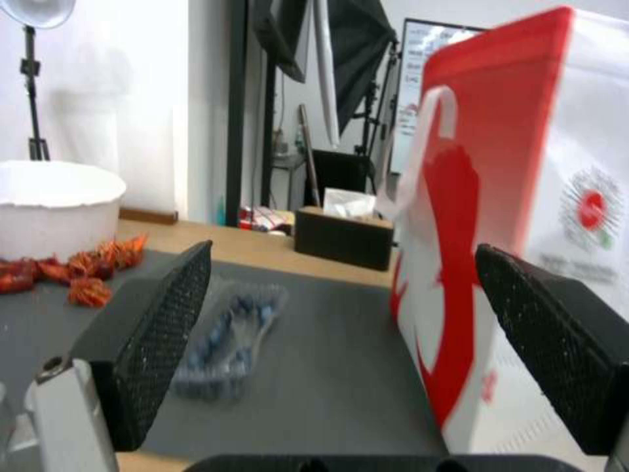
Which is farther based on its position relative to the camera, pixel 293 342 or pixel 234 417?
pixel 293 342

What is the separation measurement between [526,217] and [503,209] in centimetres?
1.9

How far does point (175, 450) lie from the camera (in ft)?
0.920

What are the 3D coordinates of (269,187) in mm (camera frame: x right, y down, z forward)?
(-215, -186, 1541)

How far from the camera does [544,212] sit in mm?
225

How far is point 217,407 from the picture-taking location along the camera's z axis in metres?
0.328

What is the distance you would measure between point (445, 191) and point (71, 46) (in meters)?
0.976

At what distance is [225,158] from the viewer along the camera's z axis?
1.131m

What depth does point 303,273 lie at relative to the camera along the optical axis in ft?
2.176

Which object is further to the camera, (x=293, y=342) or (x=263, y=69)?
(x=263, y=69)

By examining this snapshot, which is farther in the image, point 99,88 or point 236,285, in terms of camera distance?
point 99,88

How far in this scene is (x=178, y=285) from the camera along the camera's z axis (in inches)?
3.79

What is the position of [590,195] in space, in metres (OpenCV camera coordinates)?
(0.196, -0.024, 0.223)

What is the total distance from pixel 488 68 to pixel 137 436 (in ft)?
0.952

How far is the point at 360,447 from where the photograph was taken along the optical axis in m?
0.303

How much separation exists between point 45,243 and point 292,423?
48.6 cm

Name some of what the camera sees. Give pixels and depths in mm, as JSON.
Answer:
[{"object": "container", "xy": [228, 334], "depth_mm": 438}]

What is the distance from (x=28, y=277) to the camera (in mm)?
471
